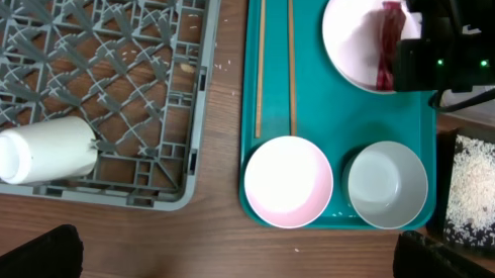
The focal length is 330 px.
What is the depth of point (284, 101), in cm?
49.1
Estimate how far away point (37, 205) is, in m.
0.430
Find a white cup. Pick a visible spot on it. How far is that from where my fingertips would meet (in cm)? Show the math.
Where the fingertips would meet: pixel (236, 243), depth ≈ 9.5 cm
White cup: pixel (43, 151), depth ≈ 33.9 cm
Forward = object depth - fingertip depth = 33.9 - 9.5 = 24.4 cm
Right of the fingertips ≈ -20.3 cm
Down from the fingertips ≈ -0.9 cm
Total distance = √(forward² + right² + down²) = √(24.4² + (-20.3)² + (-0.9)²) = 31.8 cm
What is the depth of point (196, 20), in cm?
48.4
